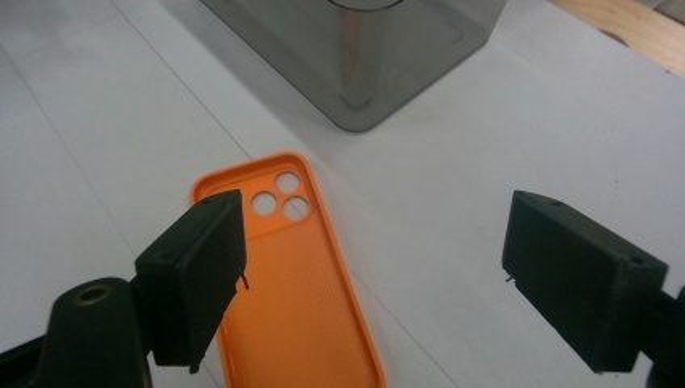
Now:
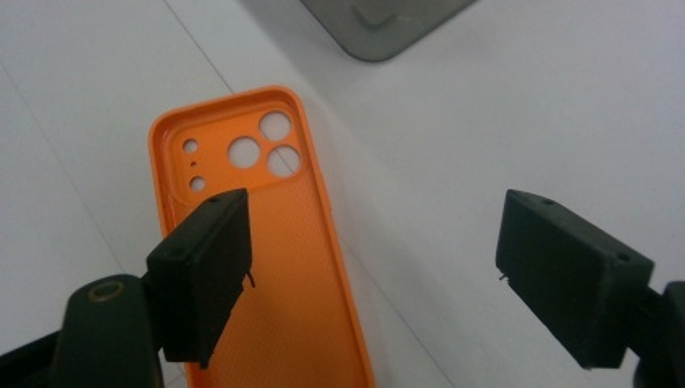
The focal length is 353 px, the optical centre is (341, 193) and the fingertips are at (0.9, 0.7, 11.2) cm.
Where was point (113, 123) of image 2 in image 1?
[157, 188]
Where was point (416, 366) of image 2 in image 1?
[418, 364]
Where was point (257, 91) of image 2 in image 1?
[273, 156]
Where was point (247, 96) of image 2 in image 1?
[265, 160]
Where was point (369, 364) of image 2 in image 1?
[379, 366]
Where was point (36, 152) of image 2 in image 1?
[92, 214]
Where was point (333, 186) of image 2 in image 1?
[336, 225]
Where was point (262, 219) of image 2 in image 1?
[281, 253]
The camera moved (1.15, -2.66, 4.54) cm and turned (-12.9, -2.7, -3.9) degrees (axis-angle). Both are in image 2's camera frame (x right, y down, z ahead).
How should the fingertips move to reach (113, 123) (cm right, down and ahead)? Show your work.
Same point in image 1: (157, 188)
Lens distortion: small
Without the rotation = (157, 188) rotated by (12.9, 2.7, 3.9) degrees = (176, 96)
Parallax in x = 176 - 113 = 63 px
Pixels from centre = 176 - 341 = -165 px
Depth = (focal length · move right - pixels from centre · move ahead) / parallax = (353 · 1.15 - (-165) · 4.54) / 63 = (405.95 - (-749.1)) / 63 = 1155.05 / 63 = 18.3 cm
Right of the camera = (x - centre x) · depth / focal length = (113 - 341) · 18.3 / 353 = -11.8 cm
Down from the camera = (y - centre y) · depth / focal length = (123 - 193) · 18.3 / 353 = -3.6 cm
From the fingertips = (right, down, depth) - fingertips = (-11.8, -3.6, 18.3) - (0.9, 0.7, 11.2) = (-12.7, -4.3, 7.1) cm
Between the fingers? no
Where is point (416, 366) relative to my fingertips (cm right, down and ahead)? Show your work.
Same point in image 1: (418, 364)
Lens distortion: small
Without the rotation = (418, 364) rotated by (12.9, 2.7, 3.9) degrees = (420, 280)
Parallax in y = 280 - 366 = -86 px
Pixels from centre = 280 - 193 = 87 px
Depth = (focal length · move down - pixels from centre · move ahead) / parallax = (353 · (-2.66) - 87 · 4.54) / (-86) = (-938.98 - 394.98) / (-86) = -1333.96 / (-86) = 15.5 cm
Right of the camera = (x - centre x) · depth / focal length = (416 - 341) · 15.5 / 353 = 3.3 cm
Down from the camera = (y - centre y) · depth / focal length = (366 - 193) · 15.5 / 353 = 7.6 cm
From the fingertips = (right, down, depth) - fingertips = (3.3, 7.6, 15.5) - (0.9, 0.7, 11.2) = (2.4, 6.9, 4.3) cm
Between the fingers? no
